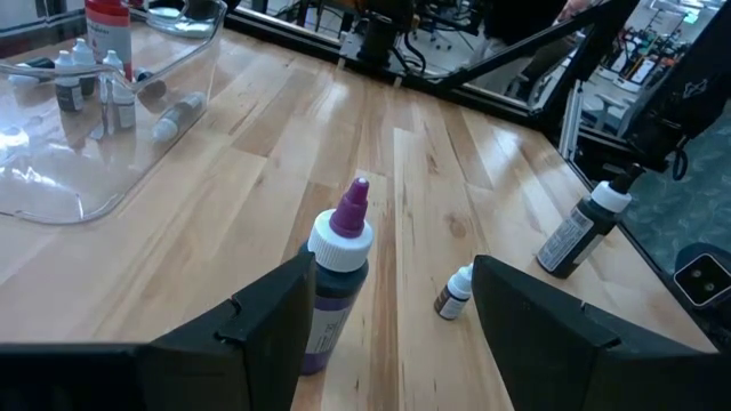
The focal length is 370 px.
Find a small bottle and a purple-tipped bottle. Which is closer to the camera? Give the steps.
Small bottle: pixel (589, 223), depth: about 31.8 cm
Purple-tipped bottle: pixel (340, 235), depth: about 15.1 cm
Depths: 15.1 < 31.8
Answer: purple-tipped bottle
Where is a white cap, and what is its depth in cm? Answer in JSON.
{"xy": [612, 200], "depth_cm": 30.5}
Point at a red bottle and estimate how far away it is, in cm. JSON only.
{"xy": [110, 29], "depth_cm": 34.4}
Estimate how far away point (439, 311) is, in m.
0.265
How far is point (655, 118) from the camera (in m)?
0.691
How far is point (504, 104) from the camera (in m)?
0.718
